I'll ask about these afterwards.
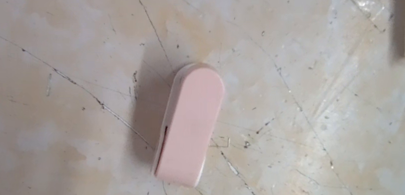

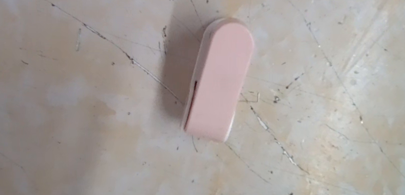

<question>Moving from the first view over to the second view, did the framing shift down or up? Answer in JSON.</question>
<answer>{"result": "down"}</answer>
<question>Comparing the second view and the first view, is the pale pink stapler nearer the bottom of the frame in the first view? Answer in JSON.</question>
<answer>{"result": "yes"}</answer>
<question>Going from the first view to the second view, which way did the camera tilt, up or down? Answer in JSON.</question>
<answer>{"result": "down"}</answer>
